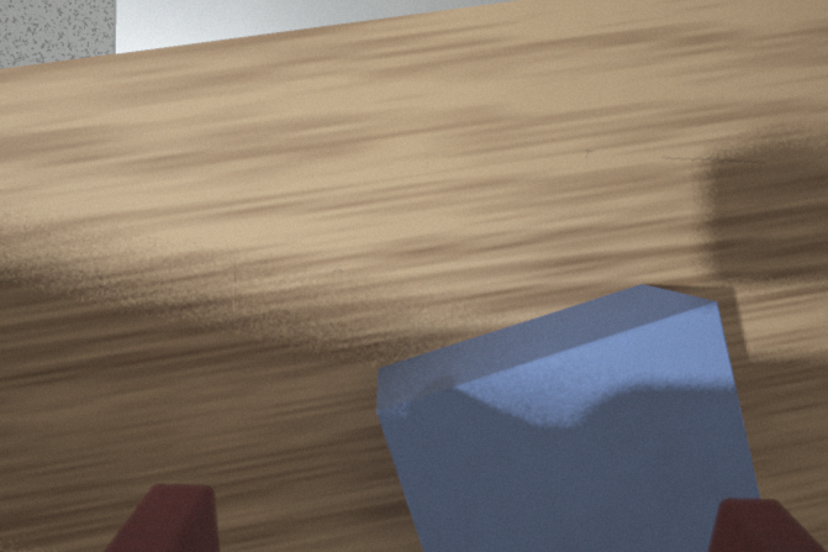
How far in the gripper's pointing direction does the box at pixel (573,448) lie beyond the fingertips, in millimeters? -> 72 millimetres
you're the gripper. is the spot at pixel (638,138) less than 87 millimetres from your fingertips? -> No
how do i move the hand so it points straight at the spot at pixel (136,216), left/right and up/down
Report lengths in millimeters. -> Left 112 millimetres, then up 33 millimetres
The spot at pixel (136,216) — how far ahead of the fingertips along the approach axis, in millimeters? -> 123 millimetres
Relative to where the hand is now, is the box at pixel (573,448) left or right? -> Right
